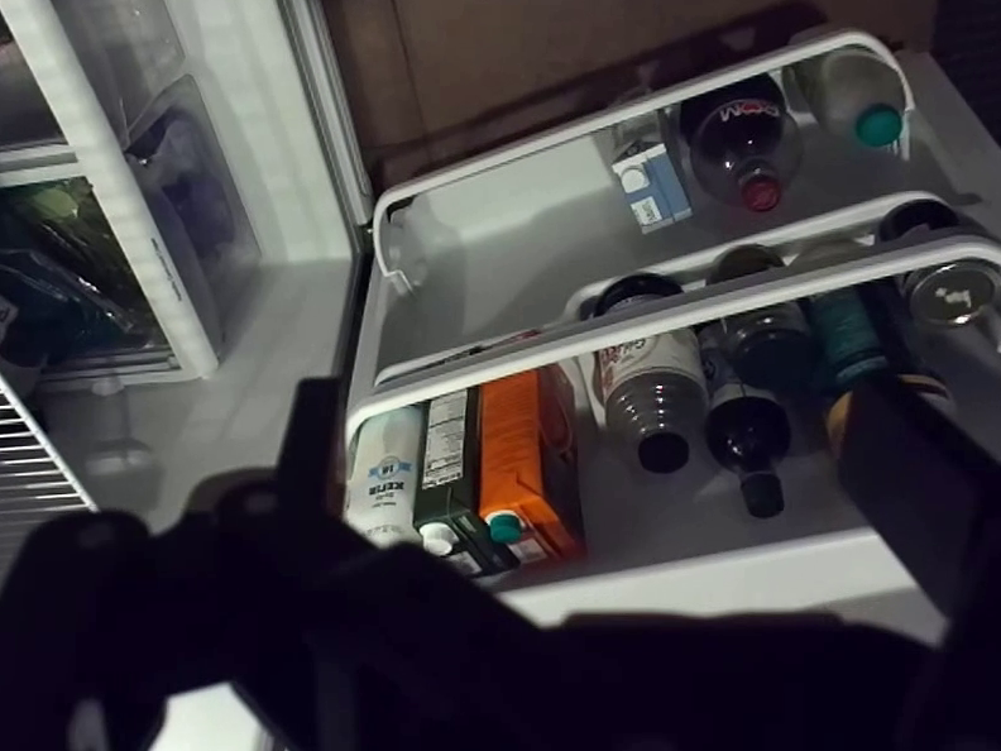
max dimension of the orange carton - 169 mm
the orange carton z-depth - 794 mm
